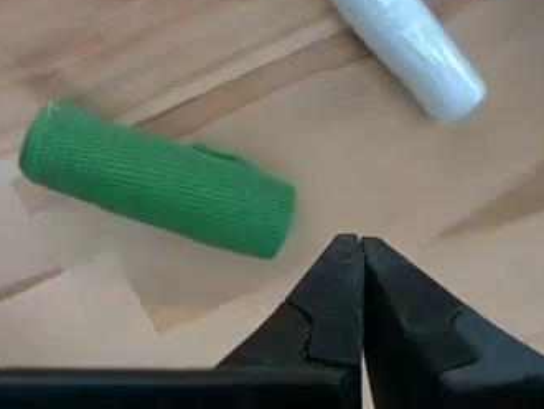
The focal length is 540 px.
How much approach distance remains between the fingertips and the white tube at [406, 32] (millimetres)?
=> 119 millimetres along the approach axis.
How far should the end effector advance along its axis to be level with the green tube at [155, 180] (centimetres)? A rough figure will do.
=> It's 9 centimetres.
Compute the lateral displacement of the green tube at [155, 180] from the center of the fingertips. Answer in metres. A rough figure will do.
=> 0.07 metres left, roughly.
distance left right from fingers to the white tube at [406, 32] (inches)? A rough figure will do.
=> Maybe 1 inch right.
